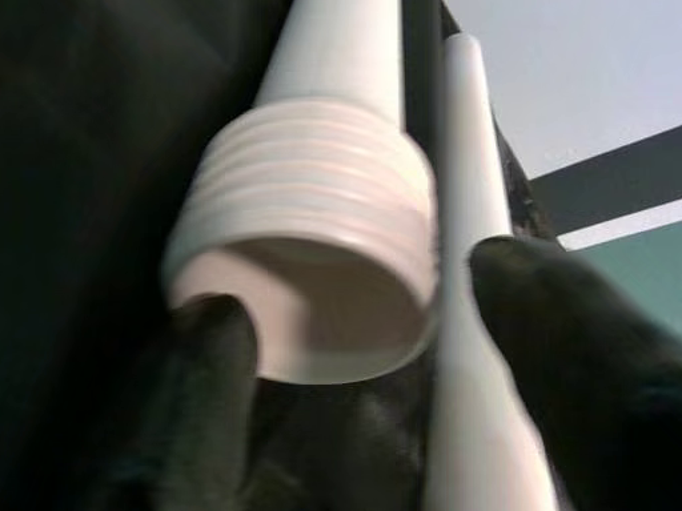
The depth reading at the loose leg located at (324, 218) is 9.0 cm.
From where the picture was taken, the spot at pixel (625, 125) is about 47.8 cm away.
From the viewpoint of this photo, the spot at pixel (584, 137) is 49.0 cm away.
